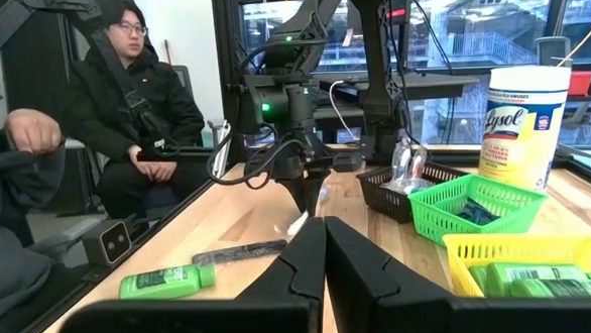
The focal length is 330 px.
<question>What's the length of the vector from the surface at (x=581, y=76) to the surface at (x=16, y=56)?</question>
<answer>approximately 330 cm</answer>
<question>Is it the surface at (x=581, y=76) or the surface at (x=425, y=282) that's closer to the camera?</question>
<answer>the surface at (x=425, y=282)</answer>
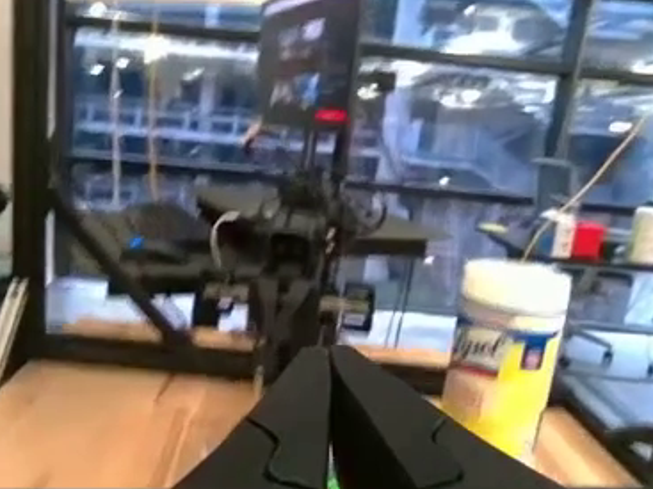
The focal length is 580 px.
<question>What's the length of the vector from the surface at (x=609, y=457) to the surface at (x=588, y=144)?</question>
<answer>approximately 339 cm</answer>
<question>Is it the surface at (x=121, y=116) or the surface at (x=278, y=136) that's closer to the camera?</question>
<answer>the surface at (x=278, y=136)</answer>
